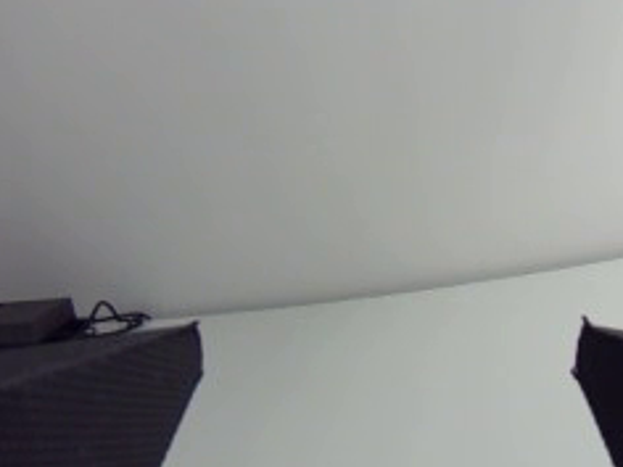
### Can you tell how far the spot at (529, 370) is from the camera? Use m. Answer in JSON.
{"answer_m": 0.505}

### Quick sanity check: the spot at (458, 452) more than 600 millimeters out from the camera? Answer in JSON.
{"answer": false}

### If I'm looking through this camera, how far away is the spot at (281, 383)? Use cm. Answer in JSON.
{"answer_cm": 58.9}

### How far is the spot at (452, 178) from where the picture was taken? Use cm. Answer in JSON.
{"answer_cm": 76.0}

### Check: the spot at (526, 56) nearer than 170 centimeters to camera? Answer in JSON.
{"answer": true}

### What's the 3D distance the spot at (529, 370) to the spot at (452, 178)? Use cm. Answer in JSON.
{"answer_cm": 32.3}

